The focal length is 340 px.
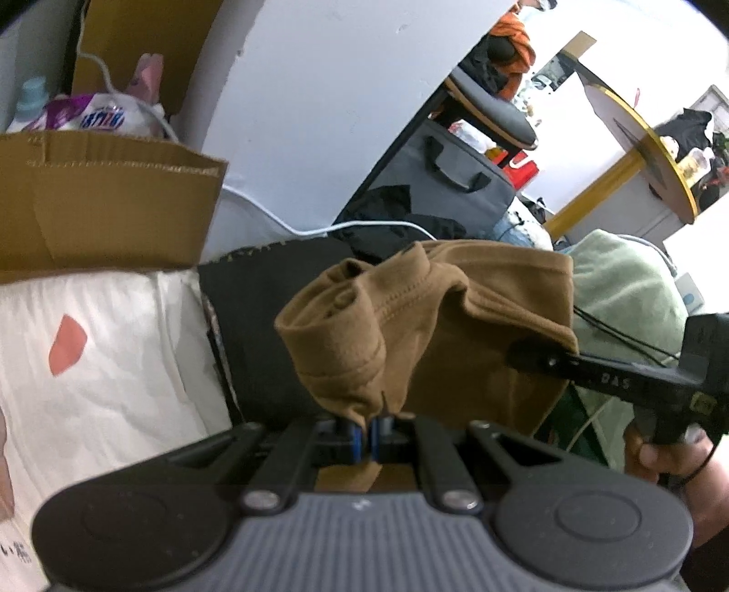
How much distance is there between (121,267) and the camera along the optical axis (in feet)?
1.213

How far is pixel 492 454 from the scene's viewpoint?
0.070 meters

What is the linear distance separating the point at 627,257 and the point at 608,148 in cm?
233.4

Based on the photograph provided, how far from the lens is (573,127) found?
1697 millimetres

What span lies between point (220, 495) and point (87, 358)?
0.379 metres

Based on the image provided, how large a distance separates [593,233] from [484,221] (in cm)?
44.8

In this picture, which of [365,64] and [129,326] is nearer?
[365,64]

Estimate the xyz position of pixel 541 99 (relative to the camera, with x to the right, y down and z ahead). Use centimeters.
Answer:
(123.4, -152.7, 168.6)

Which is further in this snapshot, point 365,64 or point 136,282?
point 136,282

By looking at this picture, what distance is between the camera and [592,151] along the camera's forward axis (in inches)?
67.90

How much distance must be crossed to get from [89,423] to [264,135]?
37.3cm

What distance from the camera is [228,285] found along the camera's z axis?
13.90 inches

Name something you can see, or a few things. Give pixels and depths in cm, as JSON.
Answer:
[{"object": "black cloth", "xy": [264, 328], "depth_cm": 33.2}]

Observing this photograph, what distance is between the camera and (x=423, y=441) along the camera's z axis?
0.082m

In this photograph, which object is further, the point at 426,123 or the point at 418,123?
the point at 426,123

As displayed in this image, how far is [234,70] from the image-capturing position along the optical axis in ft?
0.753

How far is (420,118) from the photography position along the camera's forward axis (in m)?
0.485

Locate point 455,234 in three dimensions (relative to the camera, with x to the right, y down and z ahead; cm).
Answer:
(21.1, -19.6, 71.6)
